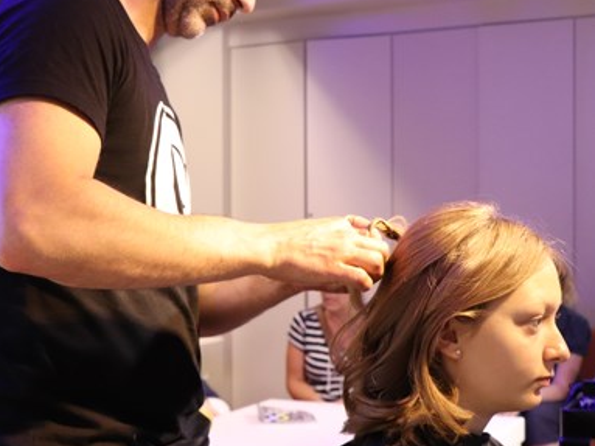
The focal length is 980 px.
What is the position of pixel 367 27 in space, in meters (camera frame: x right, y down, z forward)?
(0.37, -1.05, 5.29)

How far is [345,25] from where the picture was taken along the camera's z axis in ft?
17.5

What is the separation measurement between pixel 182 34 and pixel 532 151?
389 cm

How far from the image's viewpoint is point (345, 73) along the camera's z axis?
17.5 ft

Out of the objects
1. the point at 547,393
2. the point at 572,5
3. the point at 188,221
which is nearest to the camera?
the point at 188,221

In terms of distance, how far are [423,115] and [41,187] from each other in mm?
4358

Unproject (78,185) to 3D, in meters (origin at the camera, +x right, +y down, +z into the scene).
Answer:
(-0.22, -0.04, 0.97)

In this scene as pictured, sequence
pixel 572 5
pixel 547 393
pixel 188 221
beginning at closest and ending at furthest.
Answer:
pixel 188 221, pixel 547 393, pixel 572 5

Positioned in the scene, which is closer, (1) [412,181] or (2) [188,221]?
(2) [188,221]

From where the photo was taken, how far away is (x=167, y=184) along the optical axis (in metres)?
1.24

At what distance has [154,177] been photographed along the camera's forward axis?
1.21m

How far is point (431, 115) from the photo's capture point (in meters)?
5.16

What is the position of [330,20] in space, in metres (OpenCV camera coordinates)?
(0.18, -1.10, 5.38)

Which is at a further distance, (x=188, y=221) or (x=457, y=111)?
(x=457, y=111)

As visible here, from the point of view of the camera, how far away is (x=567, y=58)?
4860 mm

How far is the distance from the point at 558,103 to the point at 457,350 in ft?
12.4

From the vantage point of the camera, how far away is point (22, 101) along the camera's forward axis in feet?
3.25

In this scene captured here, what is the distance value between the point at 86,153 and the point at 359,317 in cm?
54

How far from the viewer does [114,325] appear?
3.70 ft

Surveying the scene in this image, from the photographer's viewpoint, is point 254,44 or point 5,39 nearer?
point 5,39

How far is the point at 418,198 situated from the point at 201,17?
398 centimetres

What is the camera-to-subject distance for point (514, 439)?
9.37 ft

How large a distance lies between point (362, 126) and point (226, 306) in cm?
396
